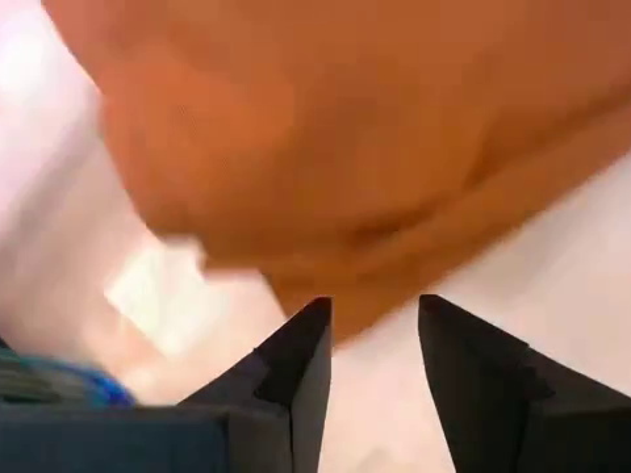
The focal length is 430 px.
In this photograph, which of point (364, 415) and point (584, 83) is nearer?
point (584, 83)

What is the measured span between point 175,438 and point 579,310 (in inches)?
6.22

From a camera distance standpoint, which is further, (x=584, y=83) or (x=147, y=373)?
(x=147, y=373)

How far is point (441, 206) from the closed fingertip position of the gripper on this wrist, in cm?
6.4

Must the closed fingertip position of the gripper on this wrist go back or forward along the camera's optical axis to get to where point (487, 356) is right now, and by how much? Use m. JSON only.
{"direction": "back", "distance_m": 0.040}

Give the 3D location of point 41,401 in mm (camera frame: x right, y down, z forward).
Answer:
(-128, 77, 204)

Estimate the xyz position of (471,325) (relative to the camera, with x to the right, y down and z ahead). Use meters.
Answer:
(0.031, 0.018, 0.083)

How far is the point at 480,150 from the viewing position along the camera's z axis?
0.493 ft

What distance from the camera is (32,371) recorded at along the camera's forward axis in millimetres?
209

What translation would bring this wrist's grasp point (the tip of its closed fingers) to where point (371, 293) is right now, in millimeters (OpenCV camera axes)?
(6, 2, 58)

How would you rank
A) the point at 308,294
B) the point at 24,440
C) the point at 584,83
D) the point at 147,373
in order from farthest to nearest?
the point at 147,373 → the point at 308,294 → the point at 584,83 → the point at 24,440

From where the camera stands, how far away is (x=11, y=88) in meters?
0.195

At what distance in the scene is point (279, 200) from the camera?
165mm

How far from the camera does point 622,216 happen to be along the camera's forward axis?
142 mm

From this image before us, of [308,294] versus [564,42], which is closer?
[564,42]

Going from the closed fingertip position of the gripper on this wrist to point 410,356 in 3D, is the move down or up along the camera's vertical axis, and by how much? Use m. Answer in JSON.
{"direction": "down", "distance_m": 0.028}

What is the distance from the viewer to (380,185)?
158 millimetres

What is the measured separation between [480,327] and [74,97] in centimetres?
19.0

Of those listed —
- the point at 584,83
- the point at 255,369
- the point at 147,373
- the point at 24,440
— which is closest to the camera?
the point at 24,440

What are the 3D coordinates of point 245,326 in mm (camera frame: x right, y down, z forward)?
(-30, 38, 183)

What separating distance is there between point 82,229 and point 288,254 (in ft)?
0.319

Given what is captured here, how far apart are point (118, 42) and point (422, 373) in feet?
0.596

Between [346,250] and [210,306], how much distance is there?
6.5 cm

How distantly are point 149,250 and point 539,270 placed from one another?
15.9 centimetres

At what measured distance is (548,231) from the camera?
14.9cm

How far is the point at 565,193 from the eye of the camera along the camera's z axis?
0.478 feet

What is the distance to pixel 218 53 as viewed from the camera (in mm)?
166
